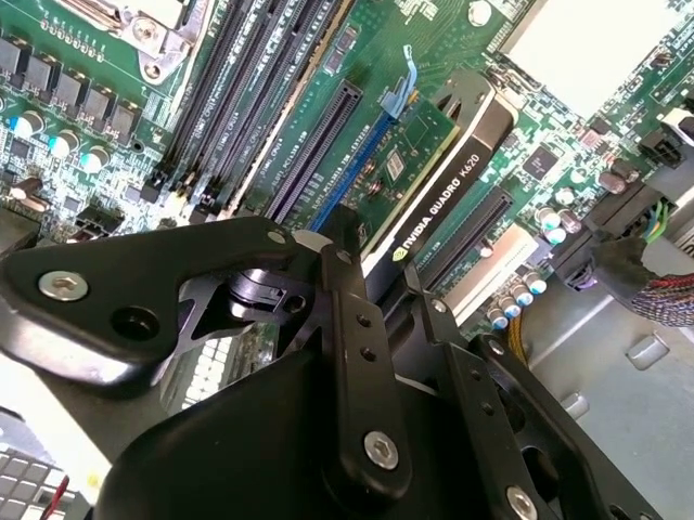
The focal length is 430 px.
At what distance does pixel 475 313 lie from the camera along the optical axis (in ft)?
0.728

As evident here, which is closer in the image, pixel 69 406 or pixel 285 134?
pixel 69 406

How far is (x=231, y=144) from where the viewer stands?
0.583ft

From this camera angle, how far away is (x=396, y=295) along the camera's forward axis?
0.434 ft

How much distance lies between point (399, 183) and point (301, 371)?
3.00 inches

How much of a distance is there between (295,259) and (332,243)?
0.016 metres

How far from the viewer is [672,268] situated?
17.4 centimetres

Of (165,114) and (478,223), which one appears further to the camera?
(478,223)

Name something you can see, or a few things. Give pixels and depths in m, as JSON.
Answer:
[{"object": "gpu", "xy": [435, 190], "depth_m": 0.119}]

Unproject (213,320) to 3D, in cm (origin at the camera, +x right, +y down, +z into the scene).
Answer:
(-3.3, 1.5, 10.6)

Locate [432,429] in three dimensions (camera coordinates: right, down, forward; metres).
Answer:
(0.016, 0.032, 0.081)

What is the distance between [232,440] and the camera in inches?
2.41

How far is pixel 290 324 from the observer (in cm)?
11.4

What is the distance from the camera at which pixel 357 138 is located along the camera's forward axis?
178 millimetres

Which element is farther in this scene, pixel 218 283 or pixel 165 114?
pixel 165 114

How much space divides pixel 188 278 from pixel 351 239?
2.28 inches

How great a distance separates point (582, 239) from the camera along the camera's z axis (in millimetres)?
194

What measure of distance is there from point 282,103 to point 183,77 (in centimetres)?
3.8
